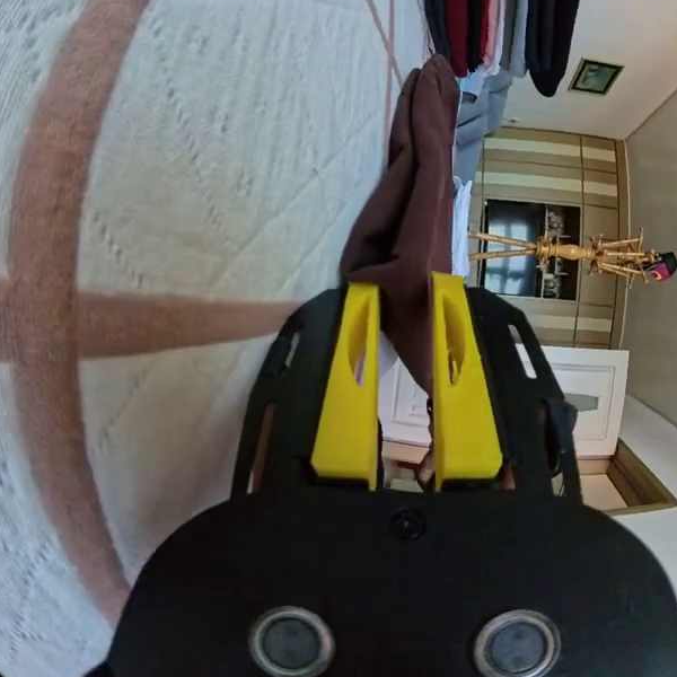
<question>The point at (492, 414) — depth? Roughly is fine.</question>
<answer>7 cm.</answer>
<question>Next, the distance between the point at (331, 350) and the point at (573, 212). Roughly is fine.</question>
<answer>435 cm.</answer>
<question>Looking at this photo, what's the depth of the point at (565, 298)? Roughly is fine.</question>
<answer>316 cm.</answer>
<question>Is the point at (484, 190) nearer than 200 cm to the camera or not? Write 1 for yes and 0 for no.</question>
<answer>0</answer>
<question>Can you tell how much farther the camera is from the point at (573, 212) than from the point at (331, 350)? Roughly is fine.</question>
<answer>288 cm.</answer>
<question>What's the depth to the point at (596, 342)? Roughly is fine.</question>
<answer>303 cm.</answer>
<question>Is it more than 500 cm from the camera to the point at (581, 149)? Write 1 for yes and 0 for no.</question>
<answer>0</answer>
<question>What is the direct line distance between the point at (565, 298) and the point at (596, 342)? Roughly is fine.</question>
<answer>69 cm.</answer>
